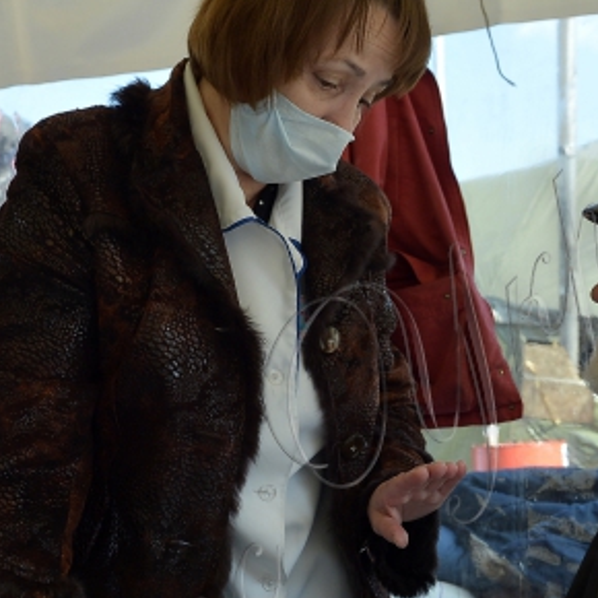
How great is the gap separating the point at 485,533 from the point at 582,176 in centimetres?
92

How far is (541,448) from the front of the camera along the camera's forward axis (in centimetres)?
280

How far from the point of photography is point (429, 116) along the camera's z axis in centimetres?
275

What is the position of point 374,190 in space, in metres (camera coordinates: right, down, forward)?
(0.12, -0.17, 1.79)

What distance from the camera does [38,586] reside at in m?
1.27

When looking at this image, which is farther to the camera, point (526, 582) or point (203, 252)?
point (526, 582)

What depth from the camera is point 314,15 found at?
4.69ft

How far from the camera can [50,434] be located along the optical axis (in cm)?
132

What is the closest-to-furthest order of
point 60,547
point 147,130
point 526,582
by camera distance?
point 60,547
point 147,130
point 526,582

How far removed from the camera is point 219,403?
56.9 inches

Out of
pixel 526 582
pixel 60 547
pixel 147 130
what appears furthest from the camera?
pixel 526 582

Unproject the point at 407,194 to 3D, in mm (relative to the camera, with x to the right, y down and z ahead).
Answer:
(258, -244, 2693)

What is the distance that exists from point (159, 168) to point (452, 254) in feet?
4.19

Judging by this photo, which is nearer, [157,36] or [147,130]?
[147,130]

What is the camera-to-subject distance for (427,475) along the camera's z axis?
1.43 metres

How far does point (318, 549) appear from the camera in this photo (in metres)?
1.57

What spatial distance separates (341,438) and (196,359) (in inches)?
9.9

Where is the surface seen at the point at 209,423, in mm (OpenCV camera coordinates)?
(-115, 160, 1432)

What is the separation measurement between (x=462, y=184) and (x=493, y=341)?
0.41m

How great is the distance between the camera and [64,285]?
1.42m

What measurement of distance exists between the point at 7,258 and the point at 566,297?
5.81 ft

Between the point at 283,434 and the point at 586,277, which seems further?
the point at 586,277

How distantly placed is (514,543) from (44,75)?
1.72 metres
